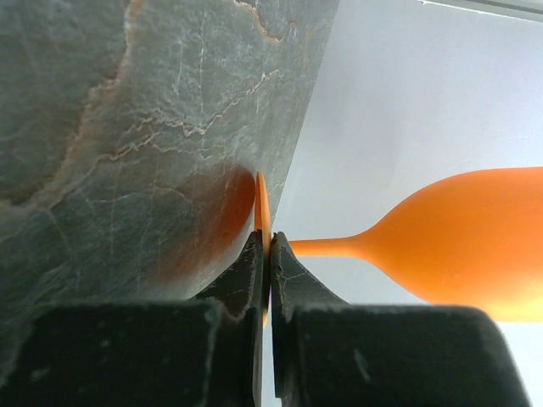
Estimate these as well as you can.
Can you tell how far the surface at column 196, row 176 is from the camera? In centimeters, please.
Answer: 10.7 cm
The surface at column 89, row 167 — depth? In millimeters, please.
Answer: 61 mm
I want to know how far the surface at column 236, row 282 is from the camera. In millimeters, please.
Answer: 89 mm
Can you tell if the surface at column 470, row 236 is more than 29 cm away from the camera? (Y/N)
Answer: N
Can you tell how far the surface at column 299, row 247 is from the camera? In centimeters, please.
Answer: 16.2 cm
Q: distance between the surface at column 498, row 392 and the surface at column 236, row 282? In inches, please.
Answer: 2.6 in
